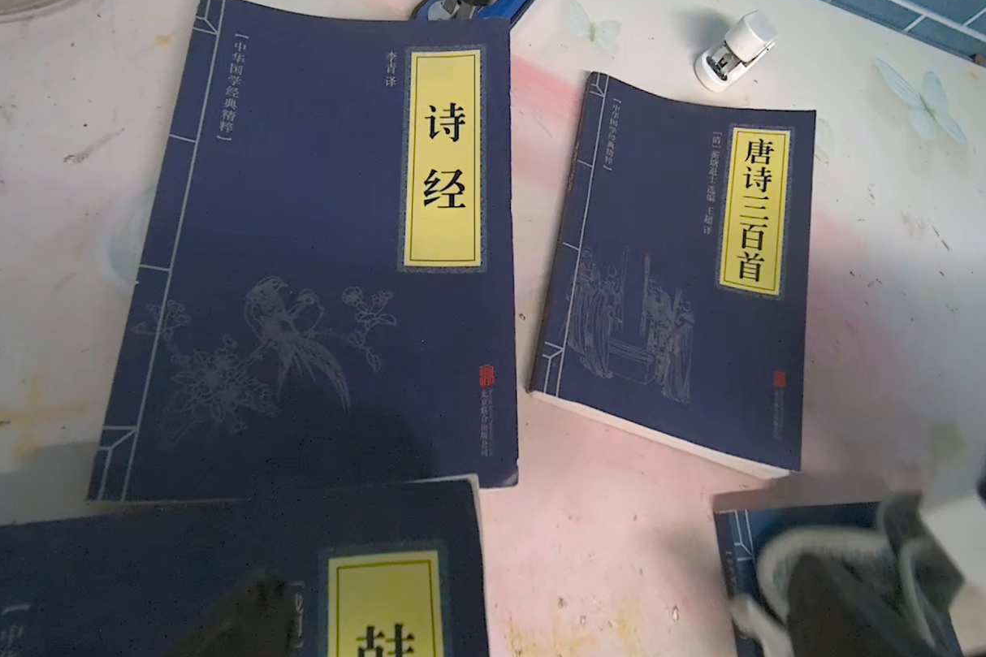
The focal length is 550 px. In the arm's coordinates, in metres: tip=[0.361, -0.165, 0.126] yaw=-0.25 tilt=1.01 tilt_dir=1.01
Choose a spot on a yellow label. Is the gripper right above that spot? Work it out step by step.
Yellow label: at (387, 606)
Going straight down, the gripper lands at: (453, 568)
Gap right in the image: about -0.014 m
Gap up in the image: about -0.008 m
Image right, in the arm's axes = (cos(yaw), sin(yaw)) = (cos(-0.25), sin(-0.25)) = (0.969, -0.247)
Image up, in the arm's axes = (-sin(yaw), cos(yaw)) = (0.247, 0.969)
Move = gap right * image right + gap up * image up = -0.014 * (0.969, -0.247) + (-0.008) * (0.247, 0.969) = (-0.016, -0.004) m
Target = tip + move = (0.361, -0.165) + (-0.016, -0.004) = (0.345, -0.169) m
Distance to move = sqrt((-0.016)^2 + (-0.004)^2) = 0.016 m
Lined up (within 0.02 m)? 0.016 < 0.02, so yes
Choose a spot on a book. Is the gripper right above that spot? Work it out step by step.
Book: at (316, 356)
Going straight down, the gripper lands at: (453, 568)
Gap right in the image: about -0.036 m
Gap up in the image: about 0.061 m
Image right, in the arm's axes = (cos(yaw), sin(yaw)) = (cos(-0.25), sin(-0.25)) = (0.969, -0.247)
Image up, in the arm's axes = (-sin(yaw), cos(yaw)) = (0.247, 0.969)
Move = gap right * image right + gap up * image up = -0.036 * (0.969, -0.247) + 0.061 * (0.247, 0.969) = (-0.020, 0.068) m
Target = tip + move = (0.361, -0.165) + (-0.020, 0.068) = (0.341, -0.097) m
Distance to move = sqrt((-0.020)^2 + 0.068^2) = 0.071 m
Lined up (within 0.02 m)? 0.071 >= 0.02, so no
